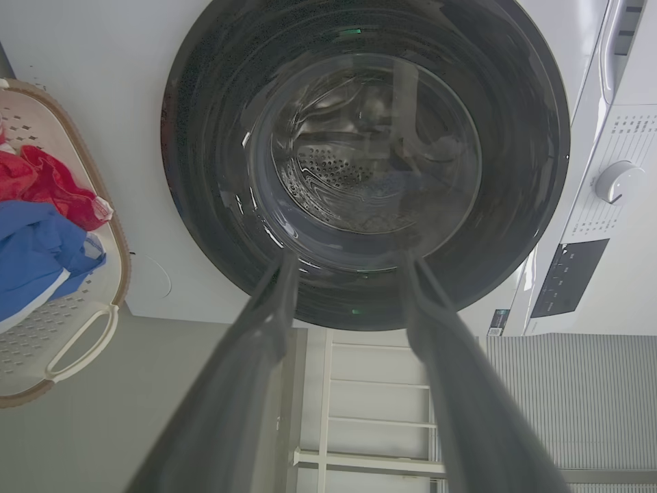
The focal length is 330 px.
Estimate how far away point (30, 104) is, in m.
0.341
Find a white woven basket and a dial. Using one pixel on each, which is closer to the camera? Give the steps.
White woven basket: pixel (0, 372), depth ≈ 34.1 cm
Dial: pixel (618, 183), depth ≈ 43.0 cm
Comparison: 34.1 < 43.0
Closer to the camera: white woven basket
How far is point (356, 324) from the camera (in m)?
0.534
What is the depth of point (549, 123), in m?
0.369
